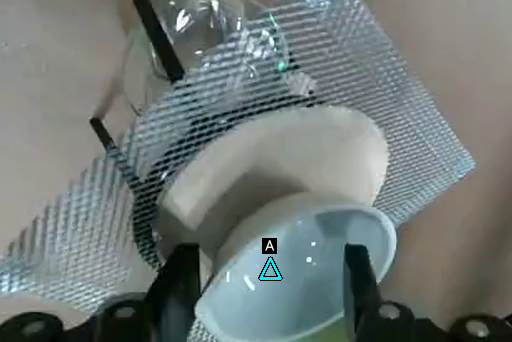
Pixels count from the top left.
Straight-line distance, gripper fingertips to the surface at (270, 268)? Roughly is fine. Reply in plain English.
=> I estimate 1 cm.
